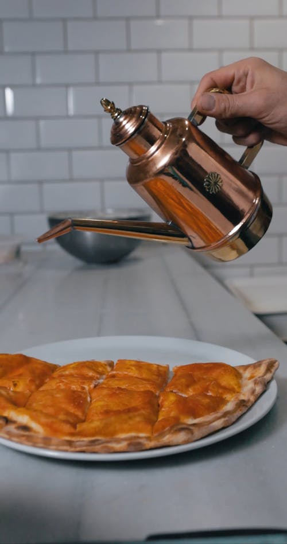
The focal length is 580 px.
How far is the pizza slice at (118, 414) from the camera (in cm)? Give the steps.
Opposite edges: (78, 426), (154, 425)
Real size ≈ 6.8 cm
Size in pixels = sqrt((154 - 78)^2 + (426 - 425)^2) = 76 px
Depth = focal length * real size / size in pixels = 580 * 6.8 / 76 = 51.9 cm
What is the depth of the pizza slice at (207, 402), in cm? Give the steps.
Opposite edges: (155, 445), (277, 362)
Real size ≈ 14.8 cm
Size in pixels = sqrt((277 - 155)^2 + (445 - 362)^2) = 148 px
Depth = focal length * real size / size in pixels = 580 * 14.8 / 148 = 58.0 cm
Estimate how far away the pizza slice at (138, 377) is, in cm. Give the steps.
Opposite edges: (107, 374), (167, 382)
Real size ≈ 6.8 cm
Size in pixels = sqrt((167 - 107)^2 + (382 - 374)^2) = 61 px
Depth = focal length * real size / size in pixels = 580 * 6.8 / 61 = 64.7 cm
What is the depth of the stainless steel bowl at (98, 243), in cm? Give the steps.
Opposite edges: (47, 222), (150, 219)
Real size ≈ 28.3 cm
Size in pixels = sqrt((150 - 47)^2 + (222 - 219)^2) = 103 px
Depth = focal length * real size / size in pixels = 580 * 28.3 / 103 = 159.4 cm
